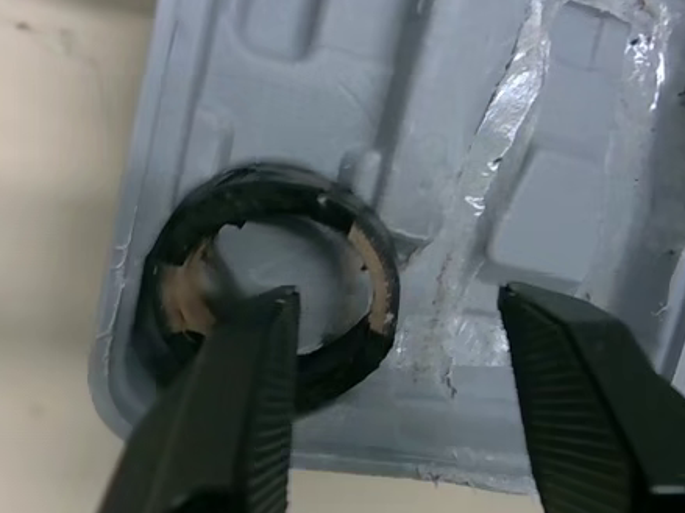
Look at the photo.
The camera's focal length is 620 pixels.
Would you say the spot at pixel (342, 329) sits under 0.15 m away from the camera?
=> yes
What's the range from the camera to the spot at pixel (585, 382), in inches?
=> approx. 3 in
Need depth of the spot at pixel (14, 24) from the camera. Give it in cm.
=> approx. 12 cm
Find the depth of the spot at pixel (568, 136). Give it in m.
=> approx. 0.14 m
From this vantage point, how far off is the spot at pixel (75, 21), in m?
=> approx. 0.12 m
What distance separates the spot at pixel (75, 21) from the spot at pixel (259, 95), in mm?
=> approx. 39 mm
